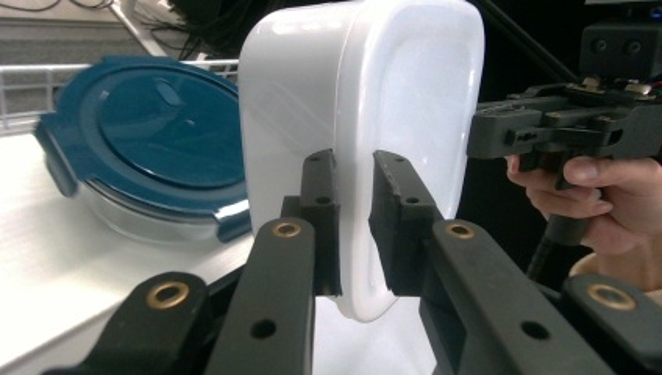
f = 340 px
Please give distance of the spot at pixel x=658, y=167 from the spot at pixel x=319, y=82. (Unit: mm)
~230 mm

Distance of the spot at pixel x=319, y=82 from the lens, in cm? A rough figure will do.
~12 cm

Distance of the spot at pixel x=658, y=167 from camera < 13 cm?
no

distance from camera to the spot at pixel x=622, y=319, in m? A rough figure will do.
~0.05 m

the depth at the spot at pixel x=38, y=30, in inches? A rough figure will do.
~55 in

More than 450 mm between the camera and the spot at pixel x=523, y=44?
yes

